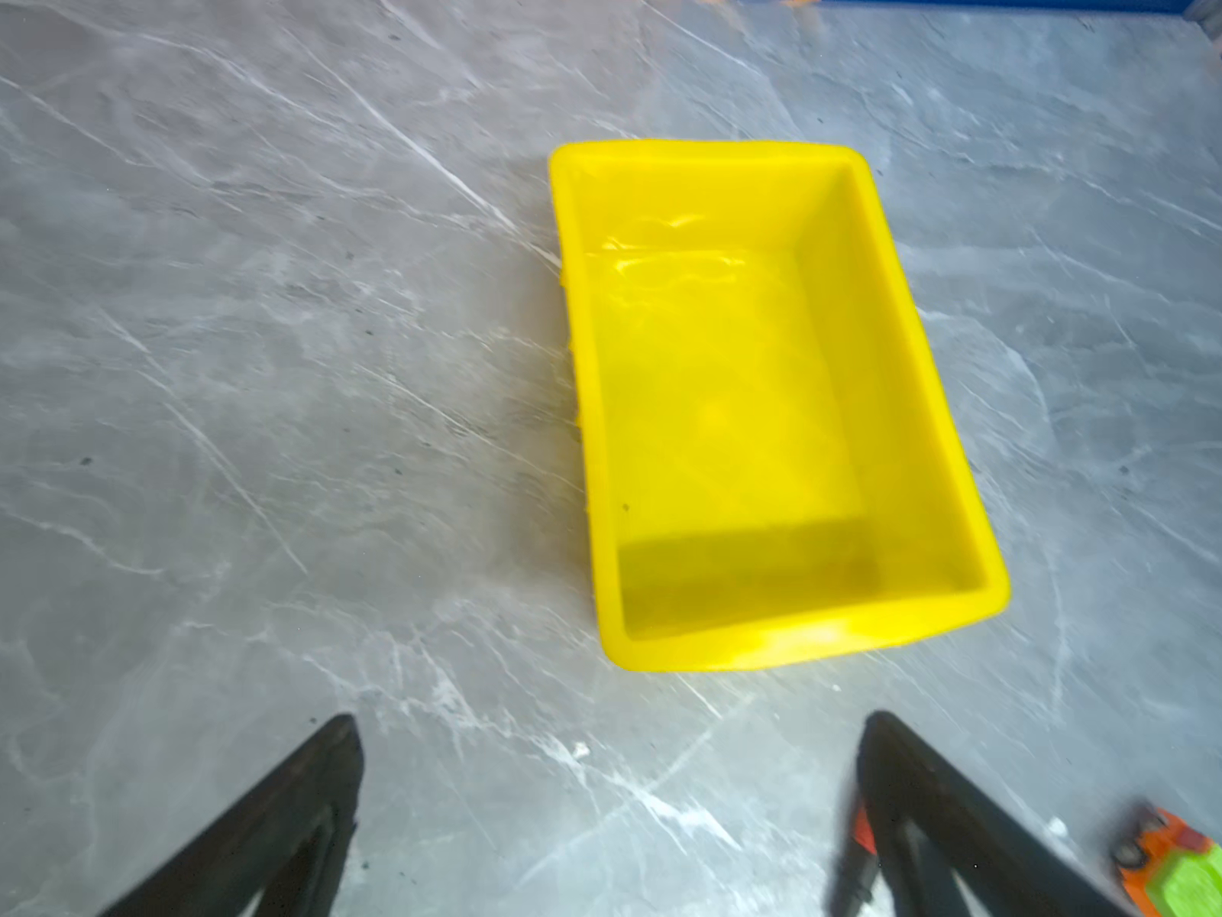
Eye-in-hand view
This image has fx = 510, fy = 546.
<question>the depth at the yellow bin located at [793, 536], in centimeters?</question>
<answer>29.3 cm or so.</answer>
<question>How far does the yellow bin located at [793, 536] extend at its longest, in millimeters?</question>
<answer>I make the yellow bin located at [793, 536] about 249 mm.</answer>
